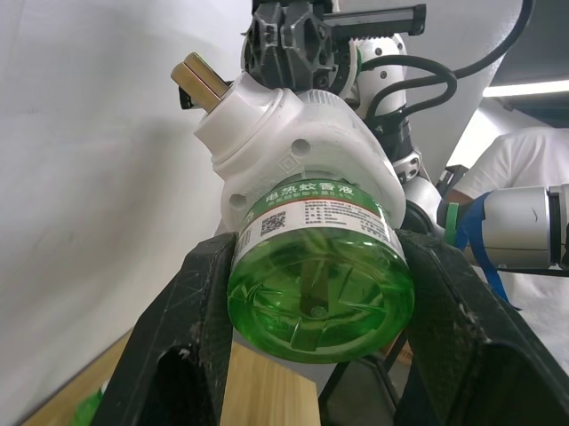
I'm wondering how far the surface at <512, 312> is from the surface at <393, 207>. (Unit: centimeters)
~5 centimeters
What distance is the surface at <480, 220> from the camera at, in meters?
~0.24 meters
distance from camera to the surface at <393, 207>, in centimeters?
~11 centimeters
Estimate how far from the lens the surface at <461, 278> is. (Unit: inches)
~3 inches
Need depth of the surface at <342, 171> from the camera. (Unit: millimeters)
~102 millimeters
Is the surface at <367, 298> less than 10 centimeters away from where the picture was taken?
yes
